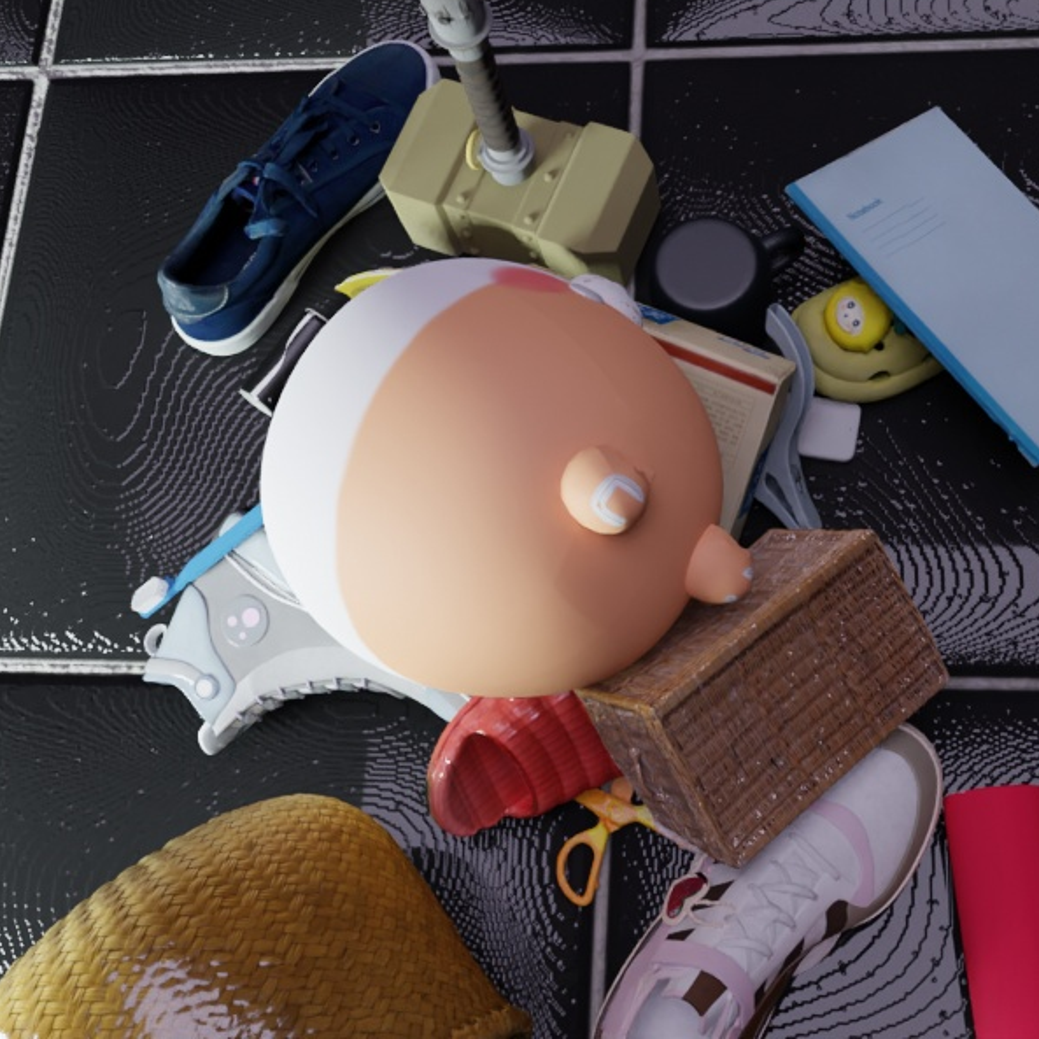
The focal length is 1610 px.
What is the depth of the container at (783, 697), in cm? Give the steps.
Opposite edges: (638, 794), (899, 574)
Actual size parallel to the image plane ≈ 20.9 cm
Size in the image = sqrt((899 - 638)^2 + (794 - 574)^2) = 341 px
Distance from the camera = focal length * actual size / size in the image = 1610 * 20.9 / 341 = 98.7 cm
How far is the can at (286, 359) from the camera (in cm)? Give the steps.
Opposite edges: (313, 308), (253, 408)
Actual size parallel to the image plane ≈ 8.7 cm
Size in the image = sqrt((313 - 253)^2 + (408 - 308)^2) = 117 px
Distance from the camera = focal length * actual size / size in the image = 1610 * 8.7 / 117 = 119.7 cm
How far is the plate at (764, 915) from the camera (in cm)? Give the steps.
Opposite edges: (683, 917), (828, 917)
Actual size parallel to the image plane ≈ 9.3 cm
Size in the image = 828 - 683 = 145 px
Distance from the camera = focal length * actual size / size in the image = 1610 * 9.3 / 145 = 103.3 cm
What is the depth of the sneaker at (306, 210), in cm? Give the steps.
Opposite edges: (425, 50), (179, 335)
Actual size parallel to the image plane ≈ 28.3 cm
Size in the image = sqrt((425 - 179)^2 + (335 - 50)^2) = 376 px
Distance from the camera = focal length * actual size / size in the image = 1610 * 28.3 / 376 = 121.2 cm
